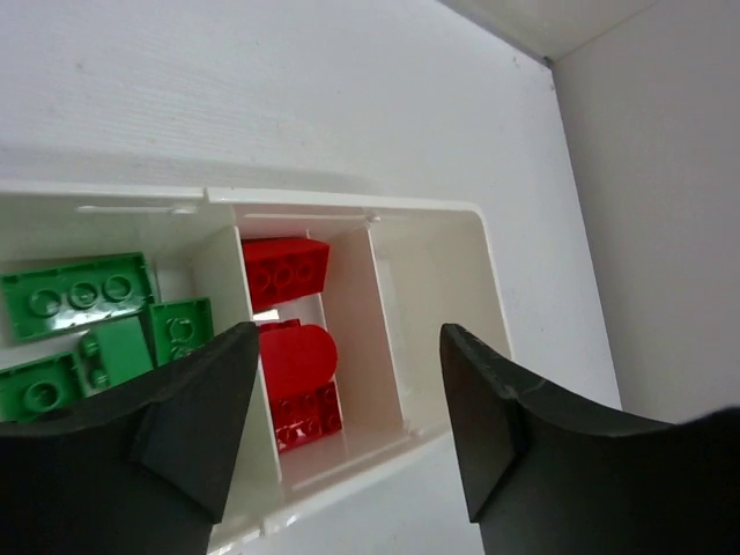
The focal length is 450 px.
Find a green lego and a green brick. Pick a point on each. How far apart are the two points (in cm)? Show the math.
Green lego: at (52, 301), depth ≈ 21.1 cm
Green brick: at (113, 353), depth ≈ 20.6 cm
Offset across the image ≈ 4.0 cm
Depth offset = 21.1 - 20.6 = 0.5 cm
Distance = √(offset across the image² + depth offset²) = √(4.0² + 0.5²) = 4.0 cm
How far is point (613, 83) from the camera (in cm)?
66.4
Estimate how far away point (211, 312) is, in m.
0.25
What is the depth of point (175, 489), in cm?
8.6
